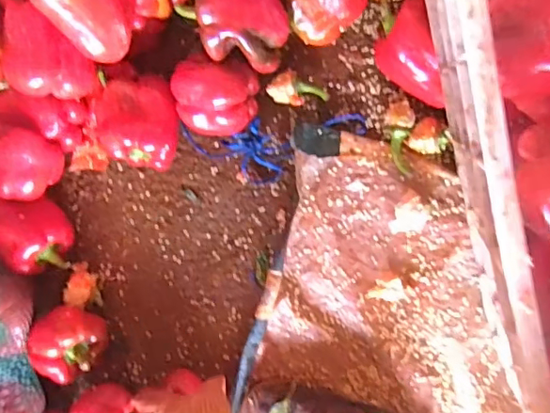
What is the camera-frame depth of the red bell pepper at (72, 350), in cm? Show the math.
Edge pixels: (26, 345), (106, 345)
Physical size parallel to the image plane ≈ 10.6 cm
Size in the image = 106 - 26 = 80 px
Focal length ≈ 530 px
Depth = focal length * physical size / size in the image = 530 * 10.6 / 80 = 70.2 cm
